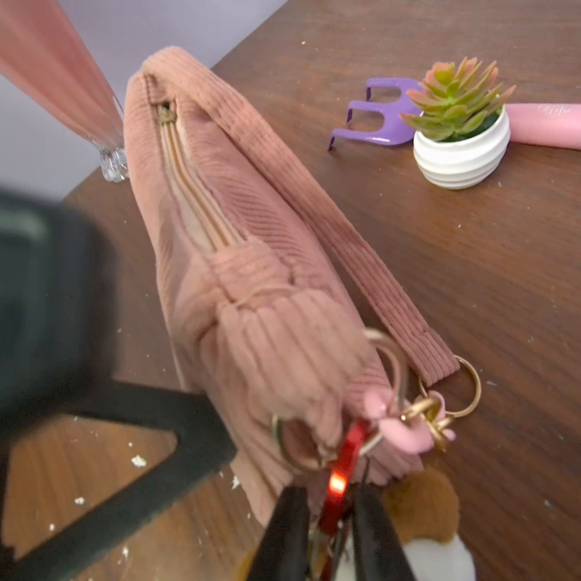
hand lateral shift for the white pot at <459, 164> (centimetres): right: 9.5
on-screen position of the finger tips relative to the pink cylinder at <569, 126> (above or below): below
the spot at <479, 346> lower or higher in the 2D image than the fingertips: higher
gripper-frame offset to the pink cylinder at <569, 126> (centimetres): right: 17.0; up: 8.6; forward: 19.6
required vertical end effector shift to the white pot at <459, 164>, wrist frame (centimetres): up: 6.4
